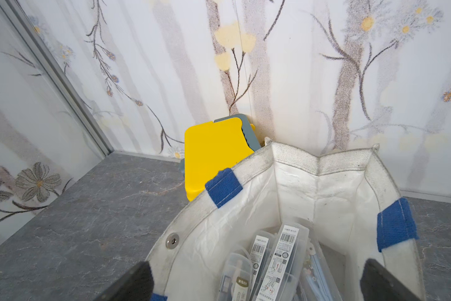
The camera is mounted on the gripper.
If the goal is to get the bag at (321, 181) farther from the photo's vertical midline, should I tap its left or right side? left
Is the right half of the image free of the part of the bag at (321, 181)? no
